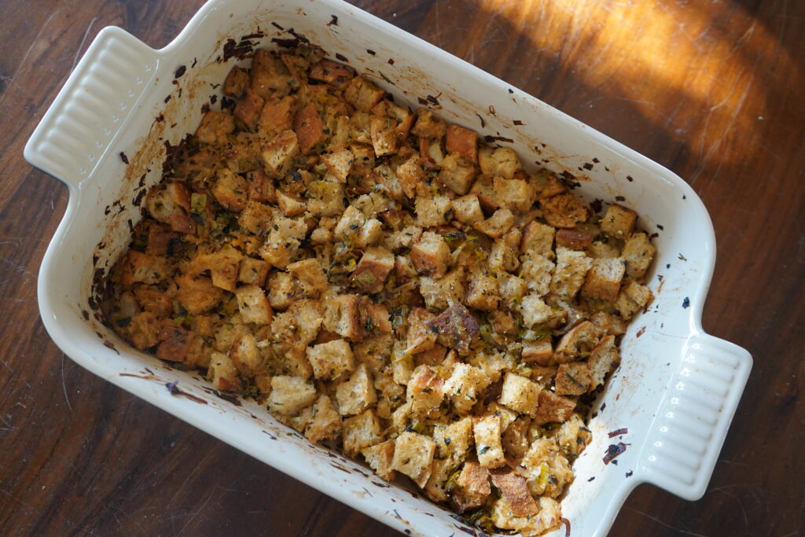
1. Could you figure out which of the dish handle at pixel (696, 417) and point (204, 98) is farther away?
point (204, 98)
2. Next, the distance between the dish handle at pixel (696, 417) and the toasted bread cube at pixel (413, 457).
15 cm
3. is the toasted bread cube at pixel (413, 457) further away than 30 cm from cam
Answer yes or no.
yes
